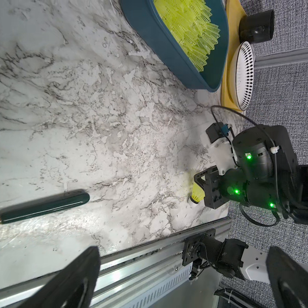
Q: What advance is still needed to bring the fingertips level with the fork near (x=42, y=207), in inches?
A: 3.2
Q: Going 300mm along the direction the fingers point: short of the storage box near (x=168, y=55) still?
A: no
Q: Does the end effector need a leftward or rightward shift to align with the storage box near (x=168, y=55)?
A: left
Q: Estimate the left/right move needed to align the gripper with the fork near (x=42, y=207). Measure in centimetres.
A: 15.0 to the left
